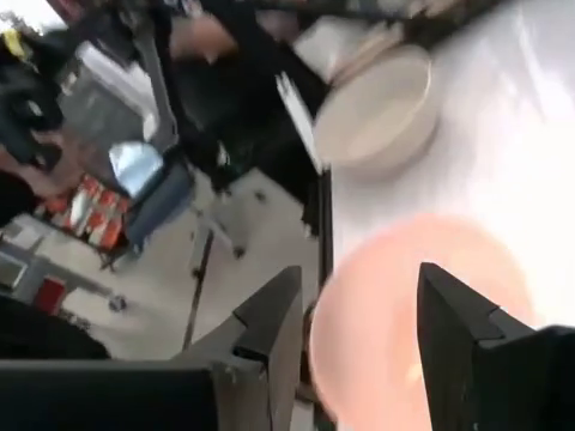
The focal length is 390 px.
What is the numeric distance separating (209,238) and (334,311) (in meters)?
2.017

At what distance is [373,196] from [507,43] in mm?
237

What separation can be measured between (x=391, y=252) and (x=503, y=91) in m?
0.224

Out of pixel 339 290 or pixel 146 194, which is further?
pixel 146 194

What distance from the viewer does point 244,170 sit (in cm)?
72.3

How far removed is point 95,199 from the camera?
219.8 cm

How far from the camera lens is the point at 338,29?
716 mm

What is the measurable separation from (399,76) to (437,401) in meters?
0.514

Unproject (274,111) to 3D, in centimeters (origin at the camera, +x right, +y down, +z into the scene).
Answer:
(-2.3, -19.8, 74.4)

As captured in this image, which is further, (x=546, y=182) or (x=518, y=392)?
(x=546, y=182)

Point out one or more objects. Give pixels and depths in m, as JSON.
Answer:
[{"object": "salmon bowl", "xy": [394, 304], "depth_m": 0.345}]

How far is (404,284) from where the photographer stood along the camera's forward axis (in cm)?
35.1

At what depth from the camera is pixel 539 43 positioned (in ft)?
1.340

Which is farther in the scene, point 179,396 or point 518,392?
point 518,392

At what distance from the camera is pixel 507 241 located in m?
0.321

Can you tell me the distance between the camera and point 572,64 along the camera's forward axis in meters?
0.367

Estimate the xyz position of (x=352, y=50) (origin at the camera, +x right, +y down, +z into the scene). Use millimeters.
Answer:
(112, -282, 661)

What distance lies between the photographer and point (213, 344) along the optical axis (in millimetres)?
63
